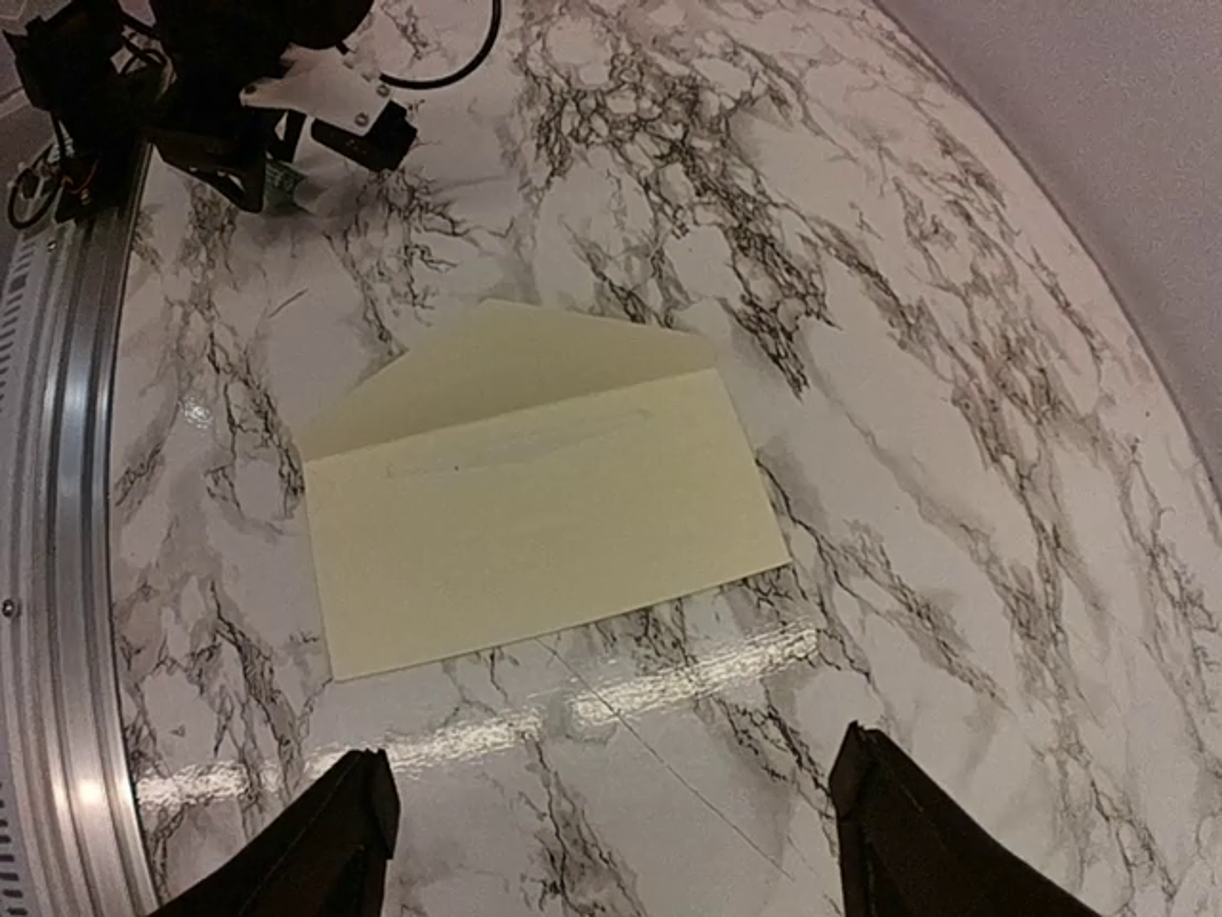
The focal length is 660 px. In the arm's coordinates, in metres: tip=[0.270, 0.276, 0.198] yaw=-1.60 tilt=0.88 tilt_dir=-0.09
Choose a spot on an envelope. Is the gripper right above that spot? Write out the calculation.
Envelope: pixel (545, 472)
Going straight down, the gripper lands at: (567, 755)
Offset right in the image ~ -0.012 m
Offset up in the image ~ 0.132 m
Image right, in the arm's axes = (cos(yaw), sin(yaw)) = (cos(-1.60), sin(-1.60)) = (-0.029, -1.000)
Image up, in the arm's axes = (-sin(yaw), cos(yaw)) = (1.000, -0.029)
Move = offset right * image right + offset up * image up = -0.012 * (-0.029, -1.000) + 0.132 * (1.000, -0.029) = (0.132, 0.008) m
Target = tip + move = (0.270, 0.276) + (0.132, 0.008) = (0.402, 0.284) m
Distance to move = sqrt(0.132**2 + 0.008**2) = 0.132 m
Lined up (within 0.02 m)? 0.132 >= 0.02, so no
